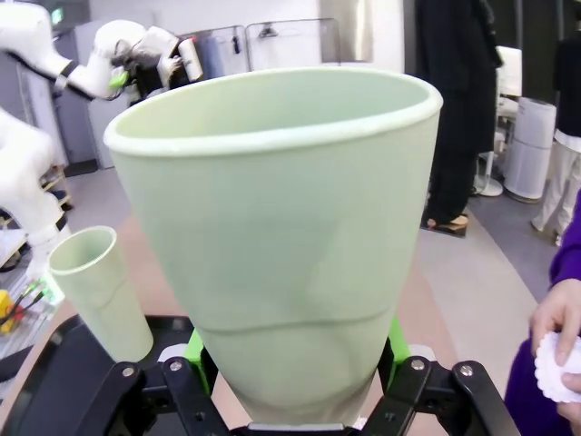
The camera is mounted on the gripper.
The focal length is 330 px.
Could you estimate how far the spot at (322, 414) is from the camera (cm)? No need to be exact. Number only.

11

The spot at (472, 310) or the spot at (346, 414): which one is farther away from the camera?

spot at (472, 310)

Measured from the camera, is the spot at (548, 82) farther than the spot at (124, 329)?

yes

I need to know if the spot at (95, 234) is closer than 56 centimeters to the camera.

yes

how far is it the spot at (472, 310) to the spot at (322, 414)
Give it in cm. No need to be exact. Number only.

167

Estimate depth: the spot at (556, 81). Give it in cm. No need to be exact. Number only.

150

